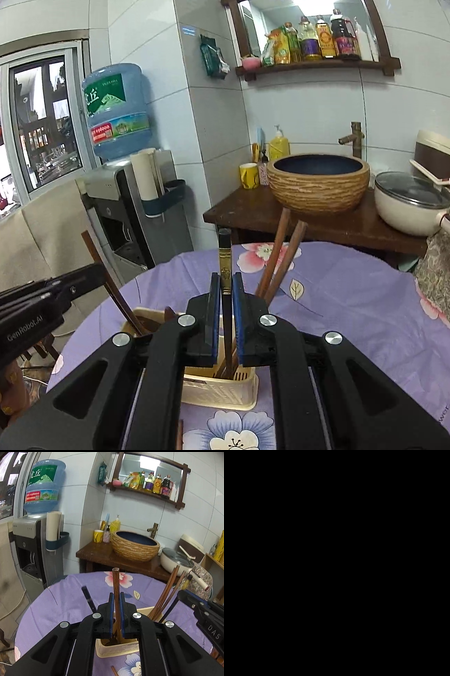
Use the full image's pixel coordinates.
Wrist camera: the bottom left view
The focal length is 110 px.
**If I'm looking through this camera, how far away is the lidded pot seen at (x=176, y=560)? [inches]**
23.6 inches

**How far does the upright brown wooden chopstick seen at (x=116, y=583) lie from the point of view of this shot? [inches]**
4.6 inches

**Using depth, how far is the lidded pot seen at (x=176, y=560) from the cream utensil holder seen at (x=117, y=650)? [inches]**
25.0 inches

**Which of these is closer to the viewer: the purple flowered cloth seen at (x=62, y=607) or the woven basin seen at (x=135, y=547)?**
the purple flowered cloth

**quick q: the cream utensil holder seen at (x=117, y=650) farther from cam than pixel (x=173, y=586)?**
no

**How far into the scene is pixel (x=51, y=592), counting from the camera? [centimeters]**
35.8 centimeters

